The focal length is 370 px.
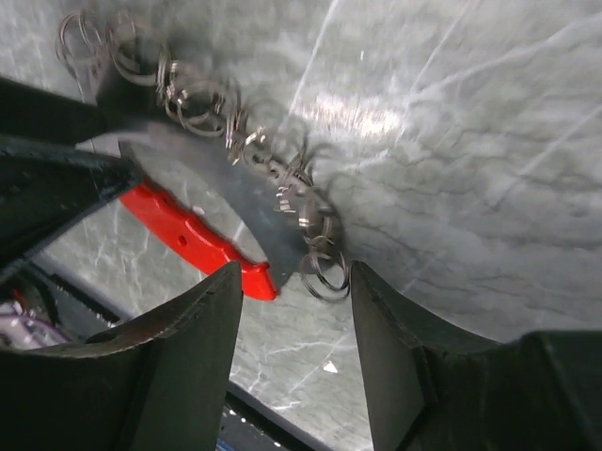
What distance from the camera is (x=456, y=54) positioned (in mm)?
101

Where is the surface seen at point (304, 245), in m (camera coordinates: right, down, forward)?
(-0.002, 0.010, 0.163)

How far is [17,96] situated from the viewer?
169 millimetres

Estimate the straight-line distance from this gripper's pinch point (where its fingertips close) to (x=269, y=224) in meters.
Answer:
0.030

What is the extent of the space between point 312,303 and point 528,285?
0.093m

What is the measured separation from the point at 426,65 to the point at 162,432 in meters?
0.113

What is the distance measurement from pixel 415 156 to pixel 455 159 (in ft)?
0.041

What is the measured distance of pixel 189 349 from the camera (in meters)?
0.085

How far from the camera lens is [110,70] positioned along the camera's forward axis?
181mm

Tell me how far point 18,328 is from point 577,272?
650 mm

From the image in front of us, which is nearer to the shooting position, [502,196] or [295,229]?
[502,196]

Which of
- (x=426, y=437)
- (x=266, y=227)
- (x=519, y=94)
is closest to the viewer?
(x=426, y=437)

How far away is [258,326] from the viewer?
0.211 meters

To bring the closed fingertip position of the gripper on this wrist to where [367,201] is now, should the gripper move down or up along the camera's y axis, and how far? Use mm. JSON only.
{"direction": "up", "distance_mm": 27}

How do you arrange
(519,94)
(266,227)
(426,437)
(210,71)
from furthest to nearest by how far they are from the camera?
(266,227) → (210,71) → (519,94) → (426,437)

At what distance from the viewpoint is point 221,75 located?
14.7cm

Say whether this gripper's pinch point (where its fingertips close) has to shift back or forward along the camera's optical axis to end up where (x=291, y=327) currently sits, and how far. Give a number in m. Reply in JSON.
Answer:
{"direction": "forward", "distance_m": 0.046}

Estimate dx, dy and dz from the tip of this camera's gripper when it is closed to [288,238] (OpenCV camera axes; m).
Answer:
(-0.004, -0.012, 0.017)

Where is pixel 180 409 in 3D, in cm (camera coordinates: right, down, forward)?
(-2.7, 4.0, 7.9)

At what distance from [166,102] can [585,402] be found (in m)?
0.180

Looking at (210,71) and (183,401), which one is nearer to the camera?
(183,401)

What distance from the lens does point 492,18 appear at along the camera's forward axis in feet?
0.306

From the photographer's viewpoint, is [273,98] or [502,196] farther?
[273,98]

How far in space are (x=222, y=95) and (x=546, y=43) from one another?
11.2cm

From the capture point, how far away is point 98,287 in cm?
31.5

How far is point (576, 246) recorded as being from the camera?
10.6 cm

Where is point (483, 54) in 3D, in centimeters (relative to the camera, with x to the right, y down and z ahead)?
(4.7, -4.5, 9.8)
